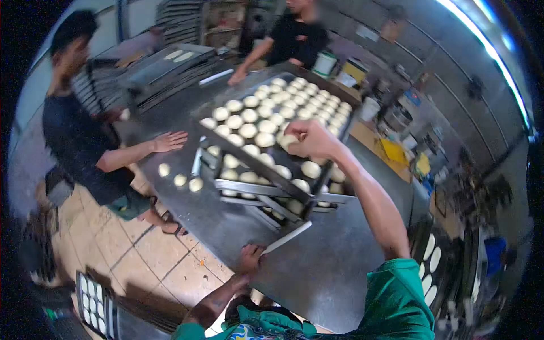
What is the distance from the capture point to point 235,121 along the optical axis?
1.655 feet

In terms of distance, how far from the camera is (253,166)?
442 mm

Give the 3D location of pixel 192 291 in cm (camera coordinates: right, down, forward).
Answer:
(-64.0, 88.4, 101.9)

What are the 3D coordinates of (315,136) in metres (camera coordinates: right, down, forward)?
(0.079, -0.078, 0.323)

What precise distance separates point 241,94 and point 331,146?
434 millimetres

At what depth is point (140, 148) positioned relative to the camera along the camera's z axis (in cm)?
60.9

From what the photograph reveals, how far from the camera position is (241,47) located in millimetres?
2050

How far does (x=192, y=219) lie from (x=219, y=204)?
0.376 ft

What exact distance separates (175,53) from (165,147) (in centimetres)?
85.5

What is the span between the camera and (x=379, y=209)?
27.9 centimetres

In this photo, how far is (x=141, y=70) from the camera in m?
0.70

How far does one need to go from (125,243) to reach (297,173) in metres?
1.52

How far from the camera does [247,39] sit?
2.05 meters

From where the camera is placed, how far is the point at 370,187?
0.30 meters

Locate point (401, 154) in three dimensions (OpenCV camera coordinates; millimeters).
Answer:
(2110, -372, 2350)

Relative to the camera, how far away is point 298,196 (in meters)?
0.42
